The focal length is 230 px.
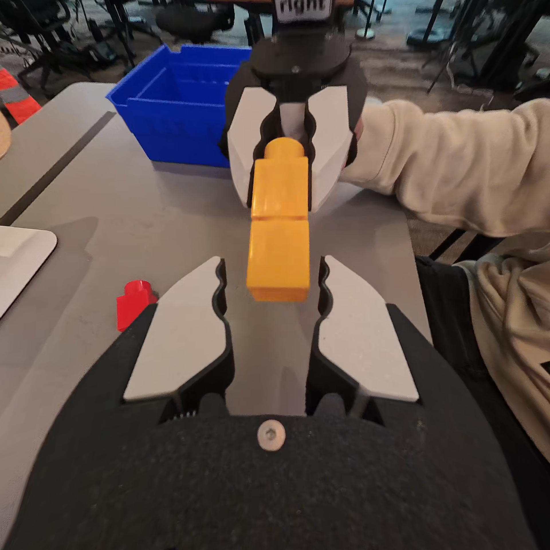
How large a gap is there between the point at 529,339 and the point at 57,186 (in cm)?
75.1

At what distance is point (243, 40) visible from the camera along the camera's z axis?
2.73 meters

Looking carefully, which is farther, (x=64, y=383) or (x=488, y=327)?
(x=488, y=327)

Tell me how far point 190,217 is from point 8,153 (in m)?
0.41

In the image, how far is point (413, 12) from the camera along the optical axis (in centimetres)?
329.8

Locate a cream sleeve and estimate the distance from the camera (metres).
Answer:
(432,160), 0.292 metres

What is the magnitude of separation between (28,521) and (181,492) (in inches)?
1.09

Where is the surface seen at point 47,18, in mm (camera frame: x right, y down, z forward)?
(-1826, -2061, 1856)

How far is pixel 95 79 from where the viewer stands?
2.27 m

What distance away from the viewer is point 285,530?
0.123 feet

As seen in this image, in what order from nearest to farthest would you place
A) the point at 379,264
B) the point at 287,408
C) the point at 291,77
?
the point at 291,77, the point at 287,408, the point at 379,264

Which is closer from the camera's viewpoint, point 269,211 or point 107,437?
point 107,437

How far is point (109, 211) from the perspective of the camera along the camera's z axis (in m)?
0.35

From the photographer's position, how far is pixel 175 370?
66mm

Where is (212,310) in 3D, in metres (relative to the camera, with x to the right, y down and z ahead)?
(-0.024, 0.013, 0.087)

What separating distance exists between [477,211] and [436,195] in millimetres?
66

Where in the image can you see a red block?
(134, 309)

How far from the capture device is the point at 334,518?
0.04 metres

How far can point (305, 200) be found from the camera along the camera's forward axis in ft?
0.42
